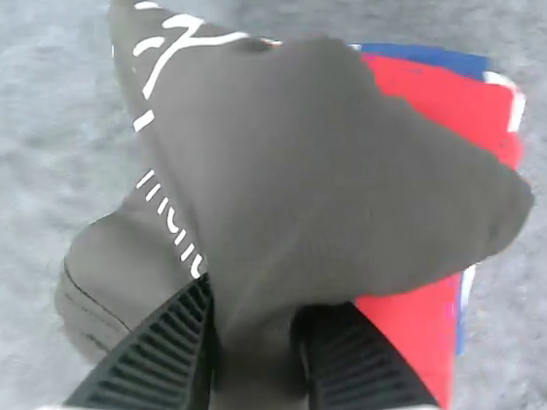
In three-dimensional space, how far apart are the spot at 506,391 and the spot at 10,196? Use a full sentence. A straight line from the spot at 506,391 to the spot at 10,196 would be 33.0 cm long.
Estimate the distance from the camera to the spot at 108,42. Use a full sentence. The estimated depth of the spot at 108,42 from the camera is 25.7 cm.
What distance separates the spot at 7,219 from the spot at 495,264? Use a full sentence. The real-world distance between the spot at 7,219 and the spot at 495,264 is approximately 29.8 cm.
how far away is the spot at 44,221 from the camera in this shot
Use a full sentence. The depth at the spot at 44,221 is 26.1 cm.
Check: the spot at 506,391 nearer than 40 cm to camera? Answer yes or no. yes
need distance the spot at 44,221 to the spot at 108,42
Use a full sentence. The straight-line distance between the spot at 44,221 and the spot at 108,42 is 10.9 cm.
